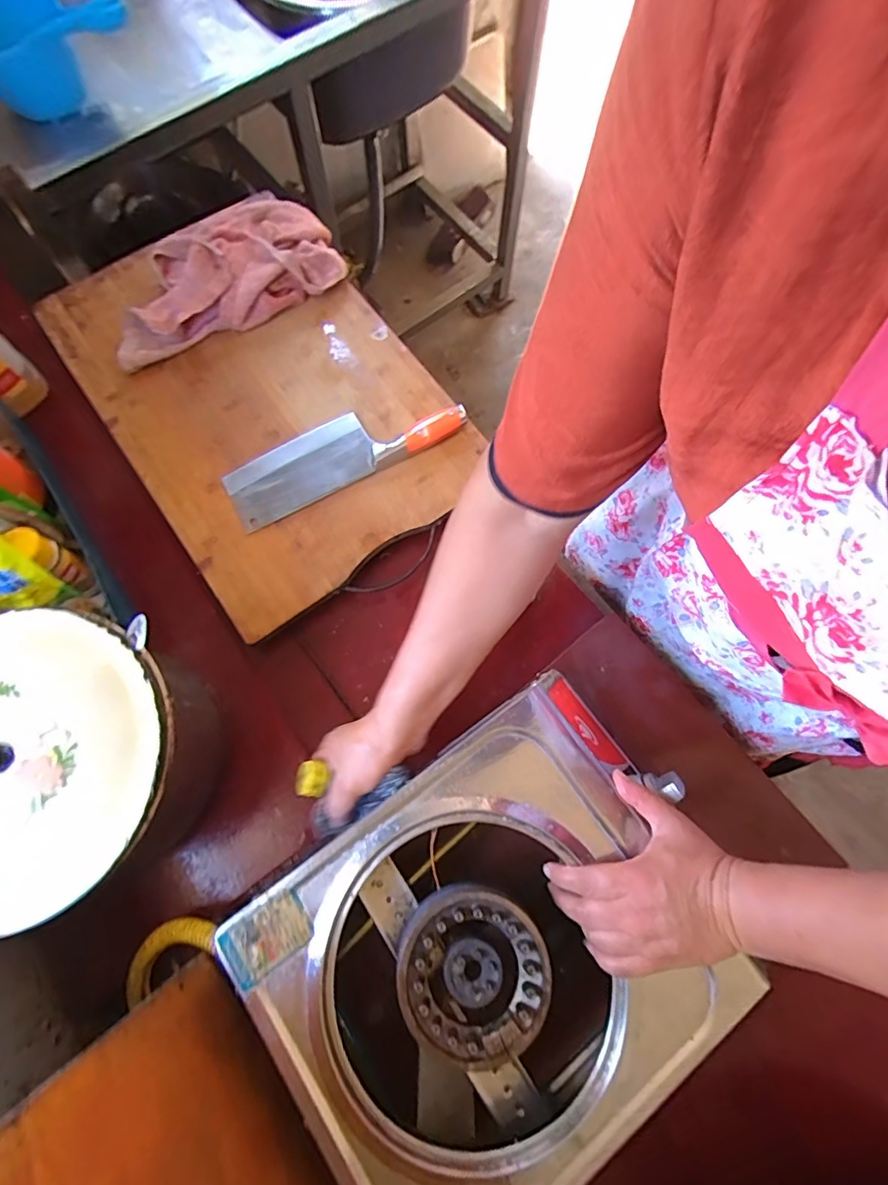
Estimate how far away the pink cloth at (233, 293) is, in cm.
67.7
